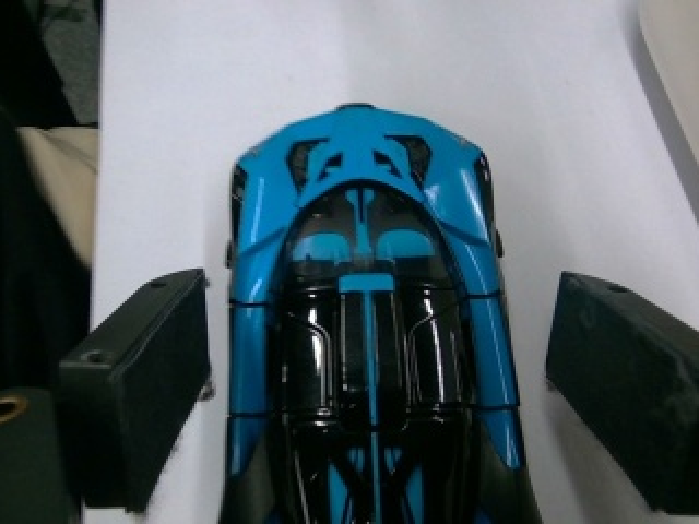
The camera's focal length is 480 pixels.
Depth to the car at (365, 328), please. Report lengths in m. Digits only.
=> 0.079
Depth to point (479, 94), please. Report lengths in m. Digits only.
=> 0.155
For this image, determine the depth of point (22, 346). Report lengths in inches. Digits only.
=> 7.9
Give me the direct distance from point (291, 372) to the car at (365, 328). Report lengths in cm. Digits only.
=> 1.5
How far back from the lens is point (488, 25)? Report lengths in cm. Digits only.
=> 16.6
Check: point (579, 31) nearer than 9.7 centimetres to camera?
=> No
